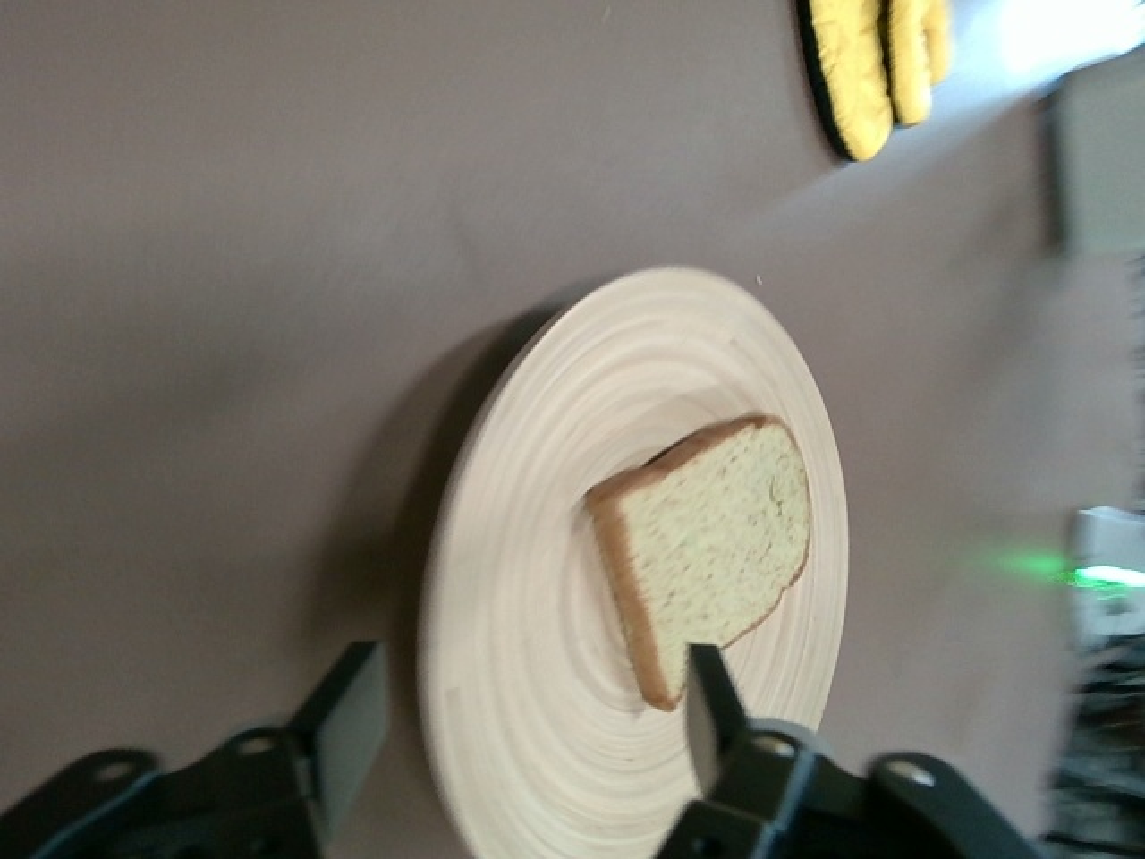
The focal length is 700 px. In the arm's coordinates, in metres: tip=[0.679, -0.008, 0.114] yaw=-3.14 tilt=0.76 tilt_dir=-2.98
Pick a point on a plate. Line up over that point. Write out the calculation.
Plate: at (555, 761)
Spot straight below the gripper: (332, 619)
Offset right in the picture: about 0.091 m
Offset up in the picture: about -0.075 m
Picture right, in the arm's axes = (cos(yaw), sin(yaw)) = (cos(-3.14), sin(-3.14)) = (-1.000, -0.002)
Picture up, in the arm's axes = (-sin(yaw), cos(yaw)) = (0.002, -1.000)
Move = offset right * picture right + offset up * picture up = 0.091 * (-1.000, -0.002) + (-0.075) * (0.002, -1.000) = (-0.091, 0.075) m
Goal = tip + move = (0.679, -0.008) + (-0.091, 0.075) = (0.588, 0.067) m
Length of the move = sqrt((-0.091)^2 + 0.075^2) = 0.118 m
Lined up to begin with (within 0.02 m)? 0.118 >= 0.02, so no
